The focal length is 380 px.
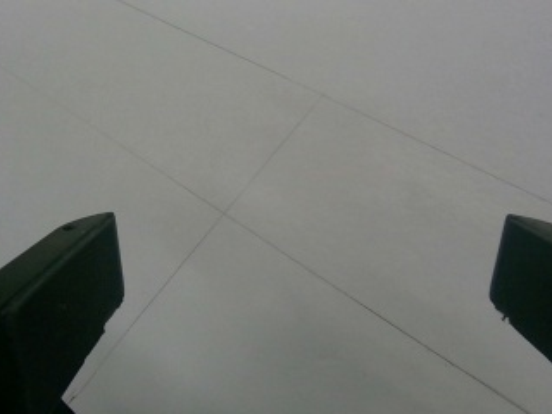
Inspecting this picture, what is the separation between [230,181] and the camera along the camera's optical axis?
0.666 feet

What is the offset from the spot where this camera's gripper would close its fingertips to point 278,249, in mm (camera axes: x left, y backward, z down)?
(6, -72, 14)

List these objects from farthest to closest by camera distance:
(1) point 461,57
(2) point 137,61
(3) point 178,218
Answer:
1. (2) point 137,61
2. (1) point 461,57
3. (3) point 178,218

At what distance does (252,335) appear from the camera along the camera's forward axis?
168 mm

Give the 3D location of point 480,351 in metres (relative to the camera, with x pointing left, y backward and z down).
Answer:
(-0.086, -0.158, 0.061)

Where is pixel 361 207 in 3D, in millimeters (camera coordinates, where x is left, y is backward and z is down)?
(-43, -190, 0)

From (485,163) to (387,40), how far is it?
101 millimetres

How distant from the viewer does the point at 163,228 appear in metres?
0.195

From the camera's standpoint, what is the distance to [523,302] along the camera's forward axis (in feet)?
0.269

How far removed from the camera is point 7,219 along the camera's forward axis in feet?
0.669

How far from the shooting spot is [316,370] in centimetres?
16.0

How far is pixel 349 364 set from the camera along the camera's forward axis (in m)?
0.160

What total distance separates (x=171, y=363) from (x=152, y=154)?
0.374 feet

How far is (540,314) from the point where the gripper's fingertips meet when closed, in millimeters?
61

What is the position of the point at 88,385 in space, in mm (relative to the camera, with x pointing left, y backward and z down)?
(83, -165, 80)

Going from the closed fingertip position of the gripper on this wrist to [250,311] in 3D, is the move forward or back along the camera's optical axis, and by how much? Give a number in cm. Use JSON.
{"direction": "forward", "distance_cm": 6.0}

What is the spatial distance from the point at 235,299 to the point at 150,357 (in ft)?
0.150

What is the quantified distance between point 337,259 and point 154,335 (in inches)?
3.63

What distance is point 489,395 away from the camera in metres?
0.151

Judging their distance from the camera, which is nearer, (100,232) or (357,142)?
(100,232)

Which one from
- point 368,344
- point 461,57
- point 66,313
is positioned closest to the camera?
point 66,313

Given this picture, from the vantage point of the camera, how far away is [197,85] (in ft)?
0.771

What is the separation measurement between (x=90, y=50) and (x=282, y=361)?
0.239 metres

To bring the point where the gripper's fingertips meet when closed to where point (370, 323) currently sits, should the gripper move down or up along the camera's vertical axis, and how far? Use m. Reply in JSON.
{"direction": "down", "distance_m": 0.045}

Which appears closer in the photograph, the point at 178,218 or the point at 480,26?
the point at 178,218

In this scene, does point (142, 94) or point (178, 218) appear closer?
point (178, 218)

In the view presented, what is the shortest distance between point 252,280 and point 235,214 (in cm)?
3.6
